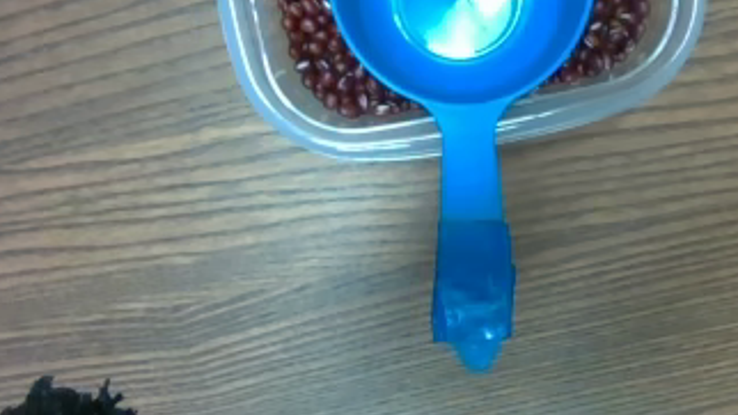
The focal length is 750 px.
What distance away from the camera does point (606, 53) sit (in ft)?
0.851

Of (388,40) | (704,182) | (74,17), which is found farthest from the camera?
(74,17)

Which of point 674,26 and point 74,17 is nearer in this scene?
point 674,26

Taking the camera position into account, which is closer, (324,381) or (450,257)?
(450,257)

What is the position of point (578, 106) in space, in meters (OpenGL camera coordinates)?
(0.071, 0.034, -0.244)

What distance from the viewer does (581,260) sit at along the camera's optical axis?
1.036 ft

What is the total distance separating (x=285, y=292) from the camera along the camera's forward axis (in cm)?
33.2

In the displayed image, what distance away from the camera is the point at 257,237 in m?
0.330

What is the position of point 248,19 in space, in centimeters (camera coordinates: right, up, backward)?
(-3.9, 6.2, -24.9)

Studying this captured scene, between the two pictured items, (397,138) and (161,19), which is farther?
(161,19)

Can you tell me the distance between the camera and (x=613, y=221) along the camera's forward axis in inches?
12.27

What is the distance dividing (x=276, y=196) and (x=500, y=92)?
12.6 cm

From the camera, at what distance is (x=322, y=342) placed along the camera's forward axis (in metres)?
0.334

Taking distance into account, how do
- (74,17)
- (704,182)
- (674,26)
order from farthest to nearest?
(74,17) > (704,182) > (674,26)

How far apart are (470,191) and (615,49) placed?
7.8 centimetres

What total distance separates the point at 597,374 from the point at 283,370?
13.8cm

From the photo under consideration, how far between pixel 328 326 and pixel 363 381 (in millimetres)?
29

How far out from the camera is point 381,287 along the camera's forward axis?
0.327 metres

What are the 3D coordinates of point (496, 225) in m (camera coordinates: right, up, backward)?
(0.042, -0.006, -0.242)

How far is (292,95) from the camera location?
0.265 meters

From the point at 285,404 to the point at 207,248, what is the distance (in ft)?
0.250

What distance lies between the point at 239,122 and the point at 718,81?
20.5cm

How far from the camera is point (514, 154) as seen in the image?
0.312 metres
